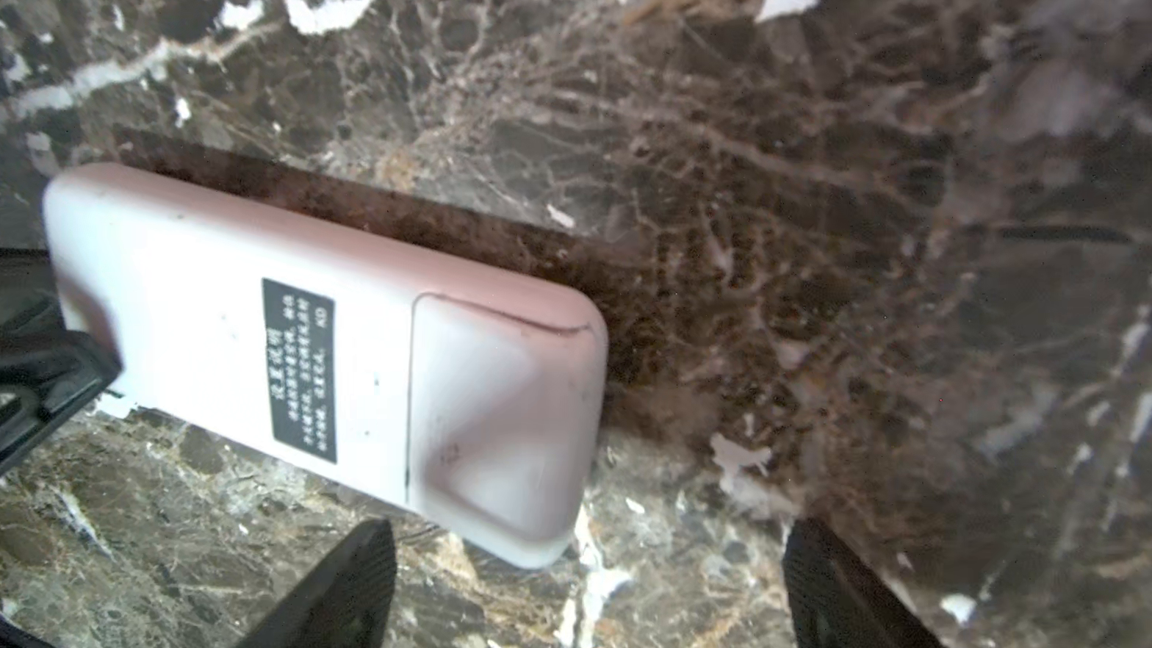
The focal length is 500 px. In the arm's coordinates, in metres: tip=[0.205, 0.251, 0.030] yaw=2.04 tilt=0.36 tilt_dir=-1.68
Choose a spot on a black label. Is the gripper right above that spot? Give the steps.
Black label: at (300, 314)
Spot straight below the gripper: (605, 482)
Offset right in the image: about -0.057 m
Offset up in the image: about 0.039 m
Image right, in the arm's axes = (cos(yaw), sin(yaw)) = (cos(2.04), sin(2.04)) = (-0.452, 0.892)
Image up, in the arm's axes = (-sin(yaw), cos(yaw)) = (-0.892, -0.452)
Move = offset right * image right + offset up * image up = -0.057 * (-0.452, 0.892) + 0.039 * (-0.892, -0.452) = (-0.009, -0.068) m
Target = tip + move = (0.205, 0.251) + (-0.009, -0.068) = (0.196, 0.183) m
Length of the move = sqrt((-0.009)^2 + (-0.068)^2) = 0.069 m
Lined up (within 0.02 m)? 0.069 >= 0.02, so no
